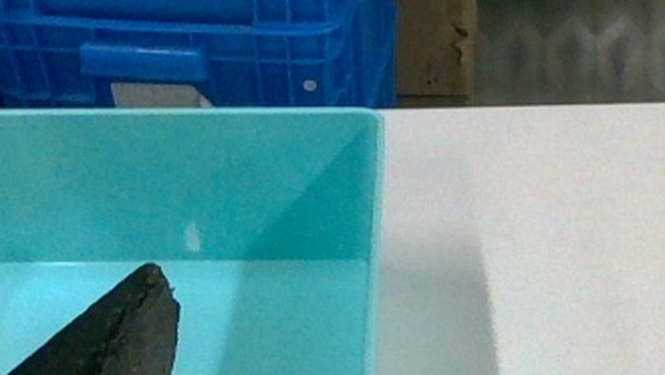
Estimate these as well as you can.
Q1. State the lateral offset of the blue box at column 349, row 248 with respect to the gripper tips.
Options: left by 5.9 cm | right by 5.9 cm
A1. left by 5.9 cm

Q2. How far in the gripper's pointing direction does the blue box at column 349, row 248 lie beyond the fingertips?
Options: 18.7 cm | 28.1 cm
A2. 28.1 cm

